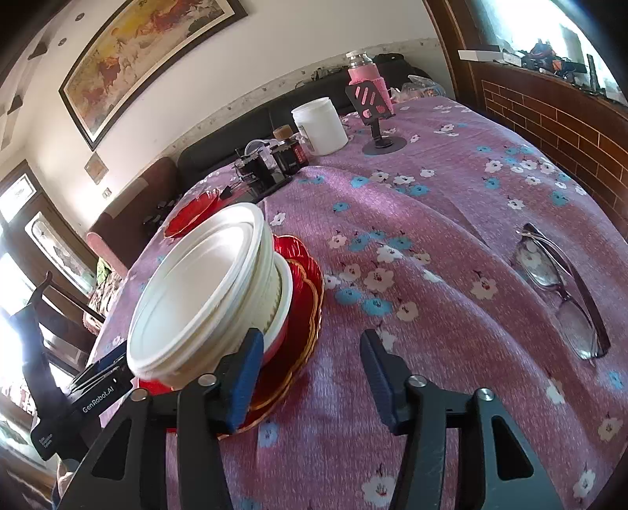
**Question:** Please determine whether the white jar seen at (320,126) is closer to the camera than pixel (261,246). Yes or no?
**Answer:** no

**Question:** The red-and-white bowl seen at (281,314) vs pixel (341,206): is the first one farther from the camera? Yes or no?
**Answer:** no

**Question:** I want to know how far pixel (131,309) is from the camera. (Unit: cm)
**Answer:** Roughly 39.4 cm from the viewpoint.

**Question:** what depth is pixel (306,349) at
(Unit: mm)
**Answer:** It's about 172 mm away.

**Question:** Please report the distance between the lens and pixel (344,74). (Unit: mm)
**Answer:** I'd estimate 1183 mm.

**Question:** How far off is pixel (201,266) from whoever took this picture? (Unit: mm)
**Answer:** 197 mm or so.

